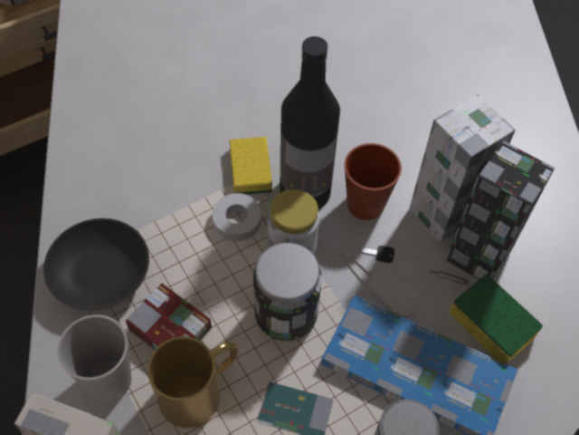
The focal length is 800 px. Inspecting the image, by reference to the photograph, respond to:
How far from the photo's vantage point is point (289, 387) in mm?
1013

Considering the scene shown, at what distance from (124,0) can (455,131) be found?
68.4 centimetres

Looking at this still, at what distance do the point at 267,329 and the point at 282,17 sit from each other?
0.59m

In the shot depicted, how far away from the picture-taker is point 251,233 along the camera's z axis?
1120mm

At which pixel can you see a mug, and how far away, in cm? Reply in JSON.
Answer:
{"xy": [186, 377], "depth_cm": 101.4}

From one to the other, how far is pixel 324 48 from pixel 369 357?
15.38 inches

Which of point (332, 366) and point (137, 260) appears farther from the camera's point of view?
point (137, 260)

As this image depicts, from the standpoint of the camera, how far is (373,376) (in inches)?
39.47

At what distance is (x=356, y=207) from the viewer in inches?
44.15

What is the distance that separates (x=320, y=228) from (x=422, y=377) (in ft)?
0.85

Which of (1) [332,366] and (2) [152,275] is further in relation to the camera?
(2) [152,275]

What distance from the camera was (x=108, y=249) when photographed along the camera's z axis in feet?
3.64

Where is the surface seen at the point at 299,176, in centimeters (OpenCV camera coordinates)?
(1.4, -5.6, 107.7)

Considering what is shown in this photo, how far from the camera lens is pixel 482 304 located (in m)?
1.04

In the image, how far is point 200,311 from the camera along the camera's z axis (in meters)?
1.07

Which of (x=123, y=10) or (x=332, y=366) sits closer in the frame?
(x=332, y=366)

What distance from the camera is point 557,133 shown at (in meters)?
1.24

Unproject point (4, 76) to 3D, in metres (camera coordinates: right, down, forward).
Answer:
(-0.691, -0.341, 1.928)
